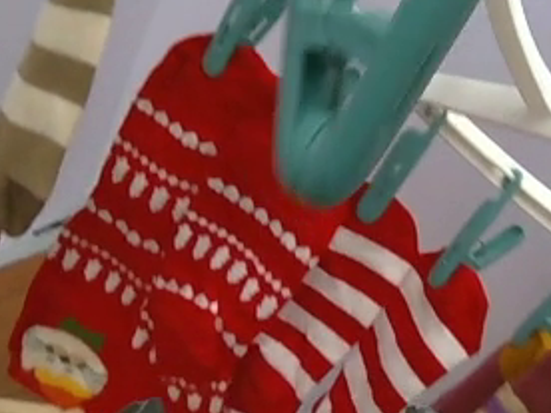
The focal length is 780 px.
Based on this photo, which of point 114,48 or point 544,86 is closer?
point 544,86

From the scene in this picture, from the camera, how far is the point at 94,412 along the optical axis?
513 millimetres

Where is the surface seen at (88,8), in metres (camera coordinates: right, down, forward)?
(-0.077, -0.081, 0.339)

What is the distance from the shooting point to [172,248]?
1.548ft

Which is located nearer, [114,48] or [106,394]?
[106,394]

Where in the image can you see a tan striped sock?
(14, 166)

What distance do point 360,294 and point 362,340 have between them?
0.092 ft

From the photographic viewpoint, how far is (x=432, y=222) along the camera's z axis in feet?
2.27

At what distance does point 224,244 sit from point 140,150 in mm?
75

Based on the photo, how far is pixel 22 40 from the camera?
65.9 centimetres

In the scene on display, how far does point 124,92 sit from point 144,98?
1.244 ft

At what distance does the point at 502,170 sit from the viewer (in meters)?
0.41

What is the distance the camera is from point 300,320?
0.46 metres

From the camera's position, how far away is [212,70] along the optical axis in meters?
0.44

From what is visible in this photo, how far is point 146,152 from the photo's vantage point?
47.0 centimetres

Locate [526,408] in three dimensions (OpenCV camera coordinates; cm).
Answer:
(12.9, 10.4, 38.5)

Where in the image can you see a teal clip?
(342, 6)

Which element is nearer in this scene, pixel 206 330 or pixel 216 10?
pixel 206 330

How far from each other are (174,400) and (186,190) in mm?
134

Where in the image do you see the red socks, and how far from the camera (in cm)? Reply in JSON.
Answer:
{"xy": [182, 248], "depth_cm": 46.9}
